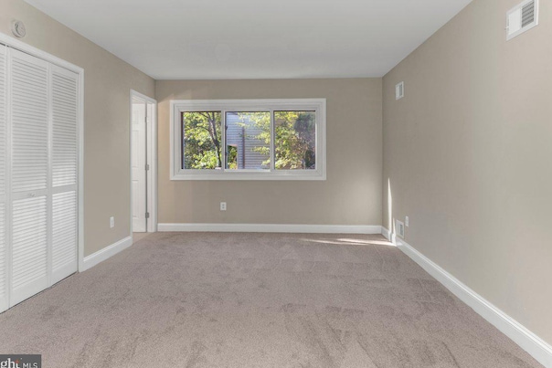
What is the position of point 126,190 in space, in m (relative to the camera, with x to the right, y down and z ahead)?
(-1.96, 0.08, 4.64)

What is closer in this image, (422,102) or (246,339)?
(246,339)

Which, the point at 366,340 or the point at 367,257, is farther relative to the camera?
the point at 367,257

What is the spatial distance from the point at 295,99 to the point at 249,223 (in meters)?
2.09

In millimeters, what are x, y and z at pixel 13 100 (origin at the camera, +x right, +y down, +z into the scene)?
(-2043, -647, 2726)

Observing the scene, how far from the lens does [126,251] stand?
446cm

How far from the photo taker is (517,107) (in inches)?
89.7

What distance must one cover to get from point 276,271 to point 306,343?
1.48 m

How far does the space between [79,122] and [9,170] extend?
104 centimetres

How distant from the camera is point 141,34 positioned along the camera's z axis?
11.7ft

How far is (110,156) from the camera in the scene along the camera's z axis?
4.20 metres

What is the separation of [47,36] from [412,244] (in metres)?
4.30

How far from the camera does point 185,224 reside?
5.72m

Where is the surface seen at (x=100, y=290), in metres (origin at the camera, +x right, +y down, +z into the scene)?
(-1.54, 0.94, 3.11)

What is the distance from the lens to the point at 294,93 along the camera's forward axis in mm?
5600

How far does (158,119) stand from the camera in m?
5.67

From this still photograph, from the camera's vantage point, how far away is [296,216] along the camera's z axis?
18.7 feet

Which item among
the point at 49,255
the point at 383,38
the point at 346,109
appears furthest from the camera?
the point at 346,109

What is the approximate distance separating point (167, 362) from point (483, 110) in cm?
274

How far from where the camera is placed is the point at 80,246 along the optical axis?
3.65 metres

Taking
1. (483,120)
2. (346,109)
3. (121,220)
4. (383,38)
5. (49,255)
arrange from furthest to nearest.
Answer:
(346,109) > (121,220) > (383,38) > (49,255) > (483,120)

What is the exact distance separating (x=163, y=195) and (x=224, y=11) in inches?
137

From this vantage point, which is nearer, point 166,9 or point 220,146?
point 166,9
